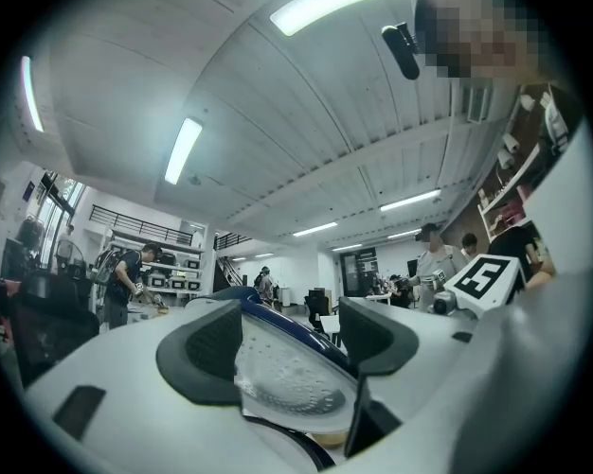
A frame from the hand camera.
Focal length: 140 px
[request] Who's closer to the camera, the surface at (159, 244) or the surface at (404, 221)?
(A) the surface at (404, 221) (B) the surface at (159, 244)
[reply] (B)
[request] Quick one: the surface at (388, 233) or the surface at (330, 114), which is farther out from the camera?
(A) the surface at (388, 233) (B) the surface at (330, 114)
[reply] (A)
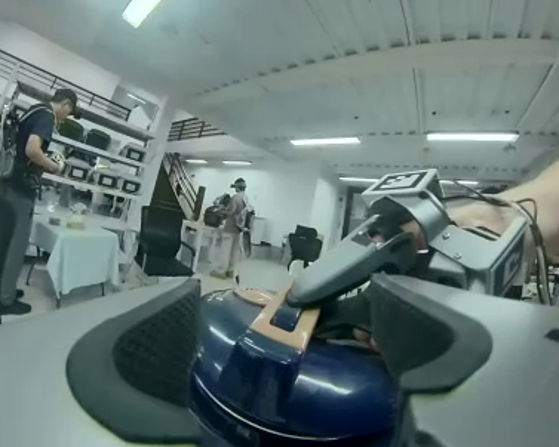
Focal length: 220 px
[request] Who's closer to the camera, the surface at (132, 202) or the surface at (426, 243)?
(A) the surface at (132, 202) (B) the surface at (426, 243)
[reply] (B)
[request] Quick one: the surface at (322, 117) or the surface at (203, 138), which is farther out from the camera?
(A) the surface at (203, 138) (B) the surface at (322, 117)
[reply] (A)
